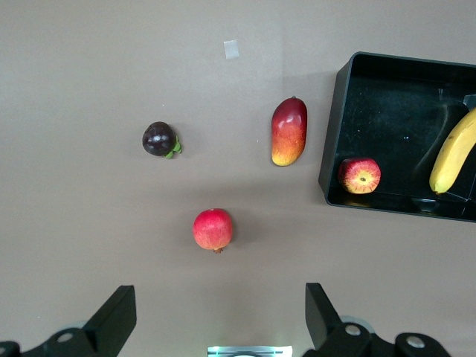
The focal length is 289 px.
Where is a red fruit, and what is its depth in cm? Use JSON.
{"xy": [213, 230], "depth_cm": 53.2}
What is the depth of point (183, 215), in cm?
59.3
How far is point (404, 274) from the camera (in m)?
0.605
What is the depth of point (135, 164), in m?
0.572
